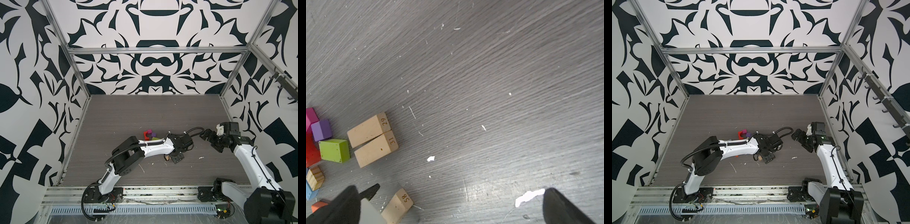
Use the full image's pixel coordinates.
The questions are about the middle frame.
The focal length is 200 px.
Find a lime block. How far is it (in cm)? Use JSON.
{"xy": [334, 150], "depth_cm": 31.6}
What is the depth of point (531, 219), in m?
0.190
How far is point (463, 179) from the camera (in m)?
0.223
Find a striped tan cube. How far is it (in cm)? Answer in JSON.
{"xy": [315, 178], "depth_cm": 36.1}
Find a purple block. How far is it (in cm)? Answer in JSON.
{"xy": [321, 129], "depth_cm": 32.9}
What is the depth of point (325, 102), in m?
0.340
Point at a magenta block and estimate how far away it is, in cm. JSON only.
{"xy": [308, 116], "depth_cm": 34.8}
